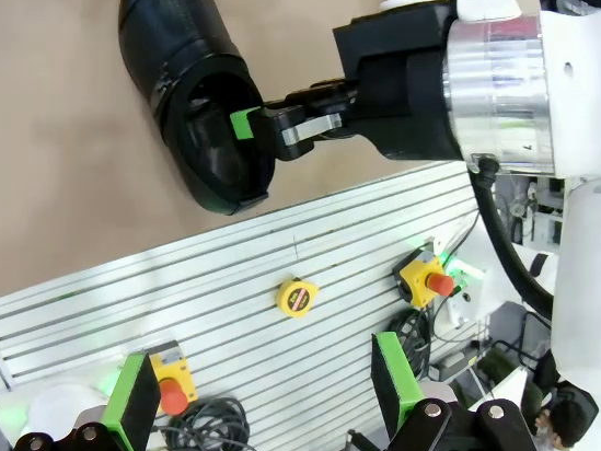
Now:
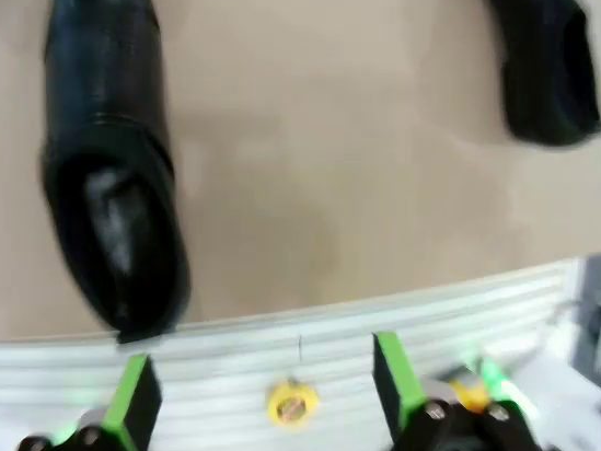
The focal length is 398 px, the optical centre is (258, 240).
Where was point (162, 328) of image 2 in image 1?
[260, 191]
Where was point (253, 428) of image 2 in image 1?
[269, 326]
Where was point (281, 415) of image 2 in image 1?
[291, 305]
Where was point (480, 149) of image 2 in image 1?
hidden
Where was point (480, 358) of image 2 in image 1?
[429, 240]
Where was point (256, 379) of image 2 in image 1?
[266, 279]
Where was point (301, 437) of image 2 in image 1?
[307, 328]
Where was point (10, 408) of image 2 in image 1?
[51, 368]
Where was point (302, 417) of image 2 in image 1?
[307, 305]
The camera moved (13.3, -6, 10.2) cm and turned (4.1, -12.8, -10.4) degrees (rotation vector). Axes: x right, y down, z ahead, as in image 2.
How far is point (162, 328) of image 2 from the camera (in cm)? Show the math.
Match in image 1: (260, 191)
Lens distortion: small
Corrected for the turn = (260, 191) rotated by (-4.1, 12.8, 10.4) degrees = (356, 228)
Disparity in x = 356 - 162 = 194 px
Pixels from centre = 356 - 258 = 98 px
Depth = (focal length × move right - pixels from centre × move ahead) / disparity = (398 × 13.3 - 98 × 10.2) / 194 = (5293.4 - 999.6) / 194 = 4293.8 / 194 = 22.1 cm
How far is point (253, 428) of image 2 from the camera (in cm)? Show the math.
Match in image 1: (269, 326)
Lens distortion: too large to triangulate
Depth by eye ≈ 50.7 cm
